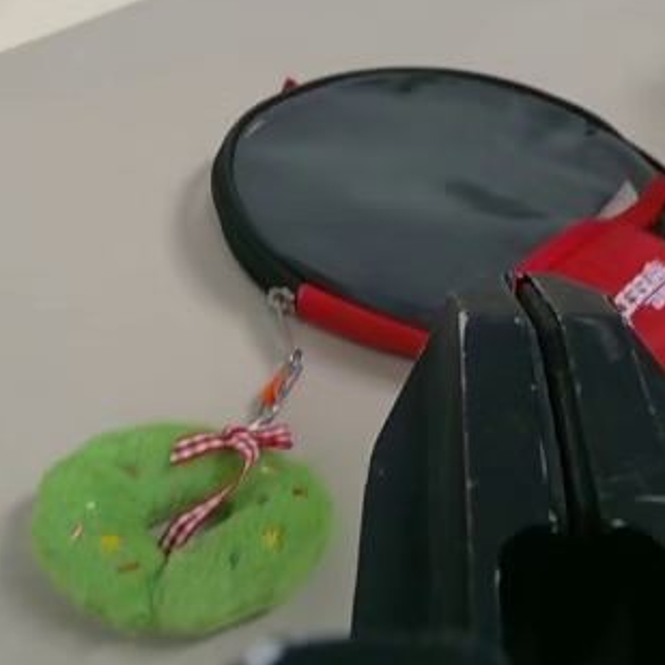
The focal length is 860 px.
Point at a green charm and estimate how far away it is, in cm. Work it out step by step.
Location: (108, 500)
Opposite edges: (33, 529), (332, 529)
Size in pixels = 332 - 33 = 299 px
Physical size: about 7.7 cm
Distance from the camera = focal length * physical size / size in pixels = 860 * 7.7 / 299 = 22.1 cm
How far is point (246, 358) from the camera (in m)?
0.315
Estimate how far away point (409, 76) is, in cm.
42.6
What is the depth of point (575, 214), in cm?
33.8
